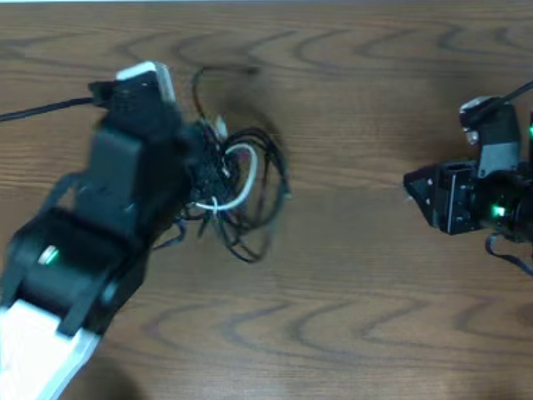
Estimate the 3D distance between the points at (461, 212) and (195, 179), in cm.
26.5
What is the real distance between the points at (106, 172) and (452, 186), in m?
0.340
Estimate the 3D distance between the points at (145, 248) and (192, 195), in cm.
13.7
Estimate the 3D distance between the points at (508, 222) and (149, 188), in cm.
34.1
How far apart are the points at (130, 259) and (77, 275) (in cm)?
4.0
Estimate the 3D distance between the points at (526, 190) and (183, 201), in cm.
31.4
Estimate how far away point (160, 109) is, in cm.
47.1
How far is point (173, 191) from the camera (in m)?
0.534
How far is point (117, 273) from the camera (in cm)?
43.9
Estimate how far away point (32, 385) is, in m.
0.411
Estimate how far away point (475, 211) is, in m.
0.624
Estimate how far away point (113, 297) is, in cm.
44.1
